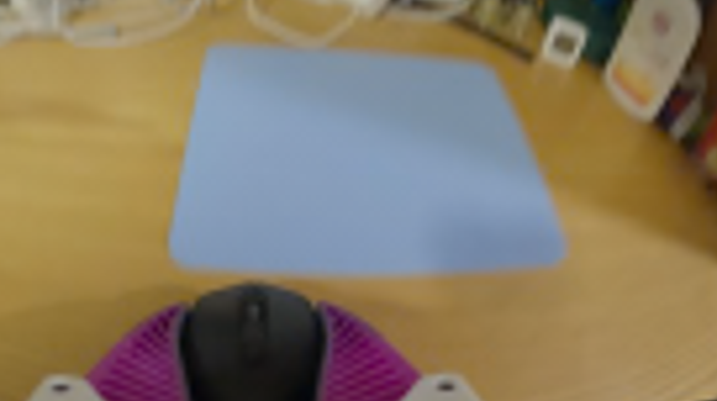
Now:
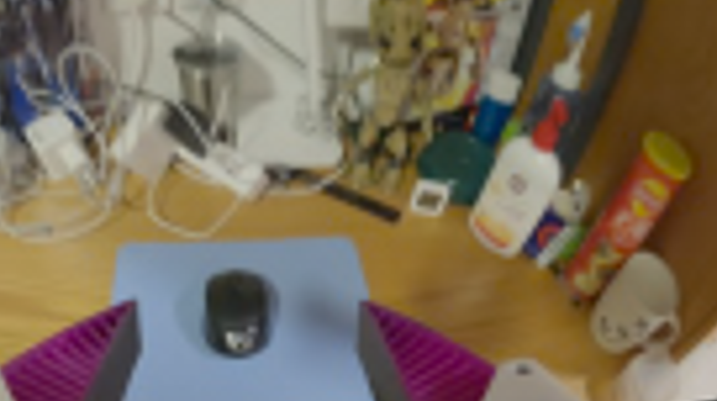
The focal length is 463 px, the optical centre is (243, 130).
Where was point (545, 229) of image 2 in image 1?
[676, 99]
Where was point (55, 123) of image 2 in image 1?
out of view
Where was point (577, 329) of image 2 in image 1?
[711, 213]
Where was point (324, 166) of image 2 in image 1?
out of view
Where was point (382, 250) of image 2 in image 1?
[523, 85]
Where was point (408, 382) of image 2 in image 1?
on the gripper
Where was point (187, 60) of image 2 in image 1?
out of view
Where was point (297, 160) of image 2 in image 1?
out of view
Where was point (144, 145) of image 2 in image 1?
out of view
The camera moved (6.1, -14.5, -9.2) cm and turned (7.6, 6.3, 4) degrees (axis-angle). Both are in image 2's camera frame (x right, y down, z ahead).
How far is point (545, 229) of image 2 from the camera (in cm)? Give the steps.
In image 1: (676, 99)
Lens distortion: too large to triangulate
Depth ≈ 48.1 cm
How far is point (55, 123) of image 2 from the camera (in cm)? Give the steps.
In image 1: out of view, so can't triangulate
Depth ≈ 57.0 cm
